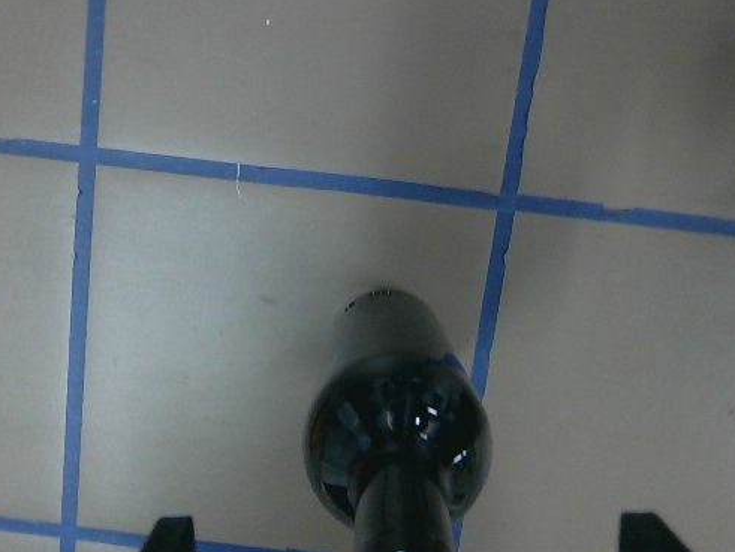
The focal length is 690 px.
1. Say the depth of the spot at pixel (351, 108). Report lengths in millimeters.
389mm from the camera.
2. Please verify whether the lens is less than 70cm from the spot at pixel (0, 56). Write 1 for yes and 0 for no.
1
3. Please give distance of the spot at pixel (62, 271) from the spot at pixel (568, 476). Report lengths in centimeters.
32.9cm
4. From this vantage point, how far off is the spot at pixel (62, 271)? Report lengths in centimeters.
Looks like 40.5cm.
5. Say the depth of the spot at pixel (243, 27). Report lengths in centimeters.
The depth is 38.2cm.
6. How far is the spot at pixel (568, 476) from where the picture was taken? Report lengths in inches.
Around 16.8in.
